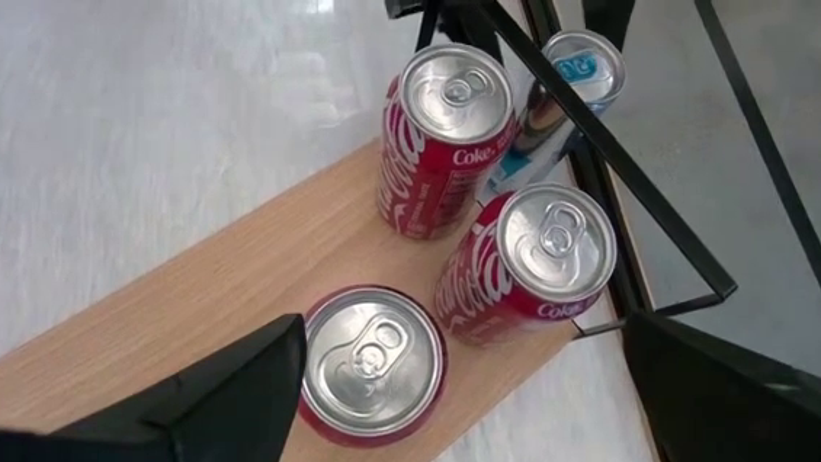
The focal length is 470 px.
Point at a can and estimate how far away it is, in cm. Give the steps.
Position in the image: (449, 122)
Edge pixels: (383, 138), (507, 145)
Apparent span = sqrt((507 - 383)^2 + (145 - 138)^2) = 124 px
Real span: about 6.0 cm
Depth = focal length * real span / apparent span = 470 * 6.0 / 124 = 22.7 cm
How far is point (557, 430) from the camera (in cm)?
34.8
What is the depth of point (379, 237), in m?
0.32
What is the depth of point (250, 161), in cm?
37.2
